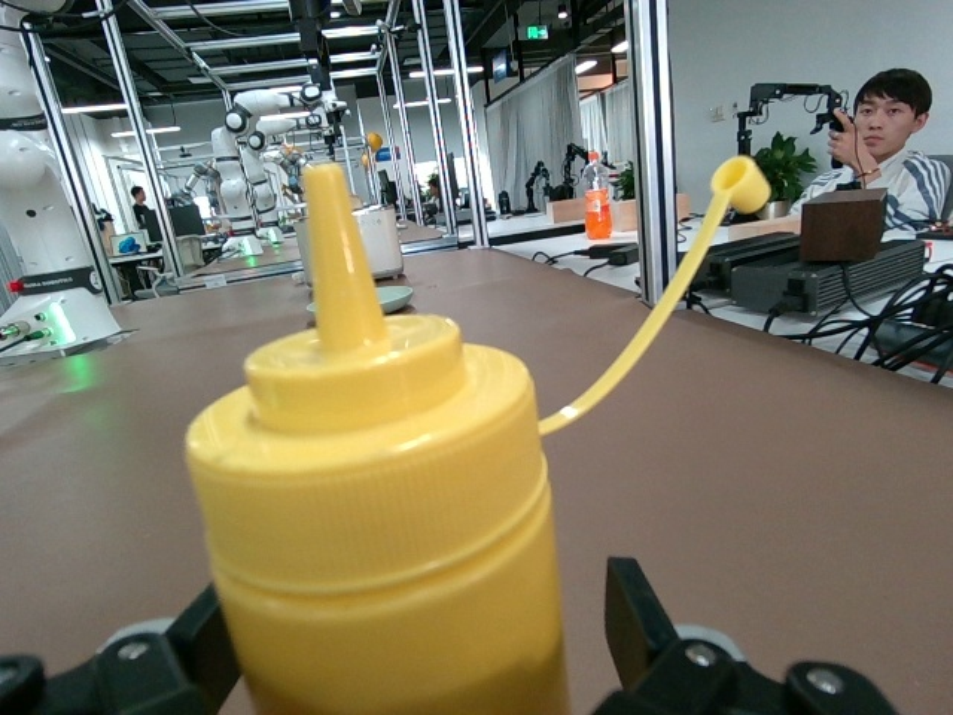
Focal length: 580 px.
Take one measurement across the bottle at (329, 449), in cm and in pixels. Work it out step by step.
Actual span: about 5.8 cm
Edge pixels: (188, 462), (538, 430)
Span in the image = sqrt((538 - 188)^2 + (462 - 430)^2) = 351 px
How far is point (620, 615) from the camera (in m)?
0.132
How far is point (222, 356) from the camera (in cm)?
87.6
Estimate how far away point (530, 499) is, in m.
0.102
